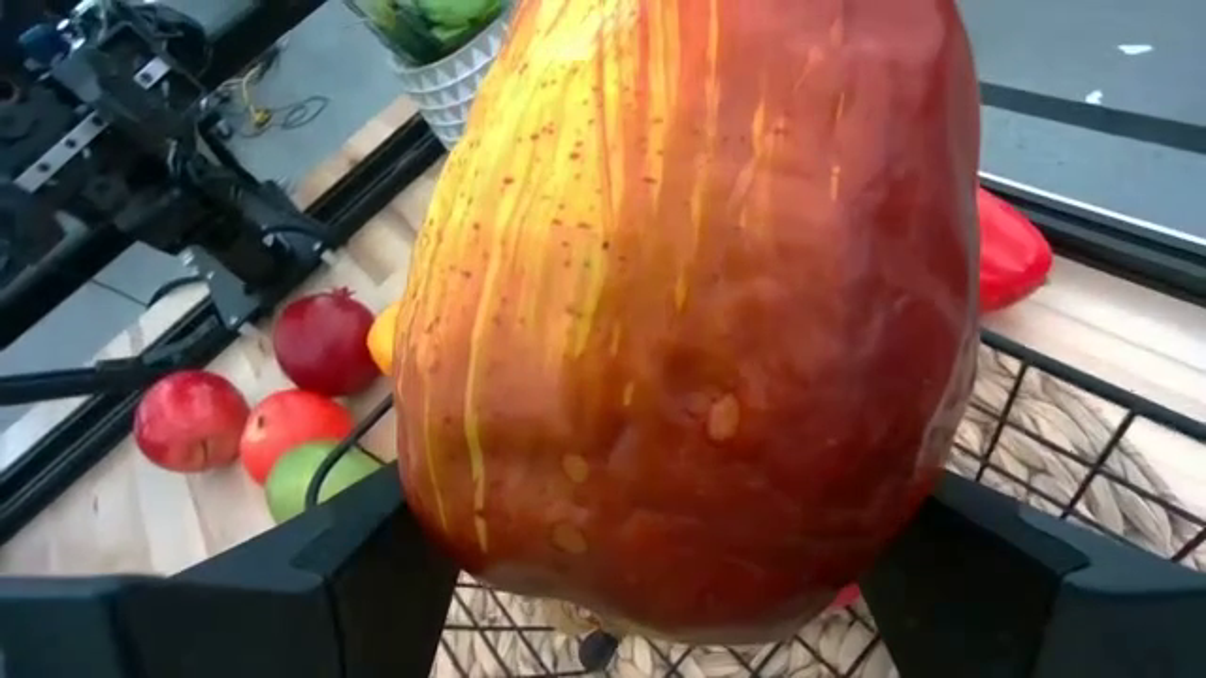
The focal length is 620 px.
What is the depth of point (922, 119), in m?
0.061
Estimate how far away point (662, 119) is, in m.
0.061
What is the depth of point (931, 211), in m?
0.063
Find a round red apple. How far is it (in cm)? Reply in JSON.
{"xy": [191, 415], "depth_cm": 47.4}
